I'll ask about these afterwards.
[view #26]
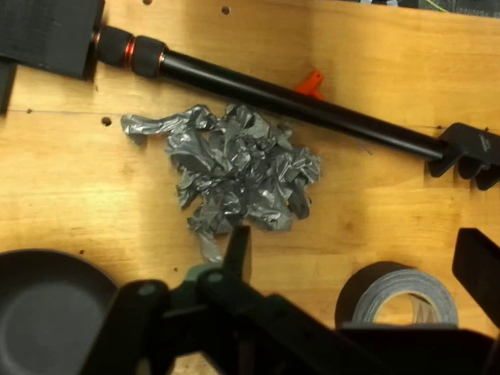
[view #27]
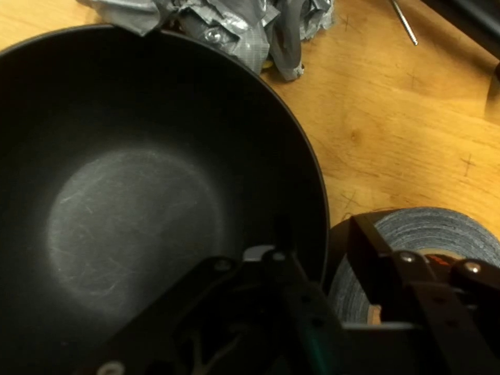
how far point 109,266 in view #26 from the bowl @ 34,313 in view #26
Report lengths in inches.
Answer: 3.0 inches
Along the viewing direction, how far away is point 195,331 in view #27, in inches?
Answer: 3.9 inches
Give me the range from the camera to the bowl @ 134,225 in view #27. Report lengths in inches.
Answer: 8.3 inches
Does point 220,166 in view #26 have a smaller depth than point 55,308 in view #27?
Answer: no
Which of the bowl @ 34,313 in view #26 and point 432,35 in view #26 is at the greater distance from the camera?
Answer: point 432,35 in view #26
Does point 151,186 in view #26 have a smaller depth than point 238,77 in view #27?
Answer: no
